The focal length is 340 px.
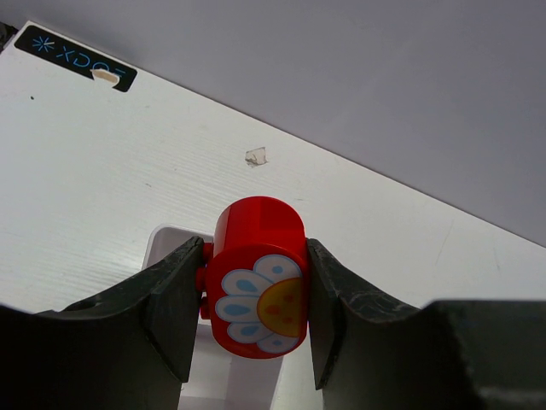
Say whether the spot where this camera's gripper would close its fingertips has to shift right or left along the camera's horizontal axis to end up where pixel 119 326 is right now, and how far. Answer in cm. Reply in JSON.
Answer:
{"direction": "left", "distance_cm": 2.2}

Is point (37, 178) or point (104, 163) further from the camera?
point (104, 163)

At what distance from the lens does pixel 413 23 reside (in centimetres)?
26.9

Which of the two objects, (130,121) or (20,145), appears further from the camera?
(130,121)

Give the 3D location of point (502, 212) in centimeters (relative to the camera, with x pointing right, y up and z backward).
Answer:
(33.4, -0.6, -47.0)

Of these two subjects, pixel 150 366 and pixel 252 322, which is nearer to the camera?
pixel 150 366

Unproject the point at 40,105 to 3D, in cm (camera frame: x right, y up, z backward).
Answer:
(-21.5, 9.8, -31.5)

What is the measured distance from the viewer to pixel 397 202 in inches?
17.41

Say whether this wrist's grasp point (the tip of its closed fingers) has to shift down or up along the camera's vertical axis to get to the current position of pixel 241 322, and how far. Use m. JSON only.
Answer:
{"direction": "down", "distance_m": 0.026}

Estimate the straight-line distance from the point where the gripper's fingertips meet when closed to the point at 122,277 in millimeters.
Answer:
189

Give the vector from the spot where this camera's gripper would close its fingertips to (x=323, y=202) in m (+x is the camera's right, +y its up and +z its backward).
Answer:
(0.073, 0.023, -0.248)

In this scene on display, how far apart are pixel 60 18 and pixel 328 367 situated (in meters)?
0.41

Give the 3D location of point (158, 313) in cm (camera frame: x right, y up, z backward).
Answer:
(-2.7, -2.6, -8.4)

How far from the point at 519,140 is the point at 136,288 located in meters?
0.41

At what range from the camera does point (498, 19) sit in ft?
0.83

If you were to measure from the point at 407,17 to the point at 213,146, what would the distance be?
217 millimetres

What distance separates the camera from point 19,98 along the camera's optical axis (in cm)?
31.0

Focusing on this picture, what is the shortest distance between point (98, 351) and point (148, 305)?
0.02 metres

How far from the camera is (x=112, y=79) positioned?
13.85 inches

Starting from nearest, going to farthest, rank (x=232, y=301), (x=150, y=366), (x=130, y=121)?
(x=150, y=366), (x=232, y=301), (x=130, y=121)

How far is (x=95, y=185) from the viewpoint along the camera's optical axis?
308mm

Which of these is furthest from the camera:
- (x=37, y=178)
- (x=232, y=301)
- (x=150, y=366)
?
(x=37, y=178)

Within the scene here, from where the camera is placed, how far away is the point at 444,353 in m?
0.04

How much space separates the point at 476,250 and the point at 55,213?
0.51 m

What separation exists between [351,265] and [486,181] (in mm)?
211

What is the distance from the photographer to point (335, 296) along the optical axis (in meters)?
0.08

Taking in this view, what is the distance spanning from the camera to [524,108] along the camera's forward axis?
0.32 meters
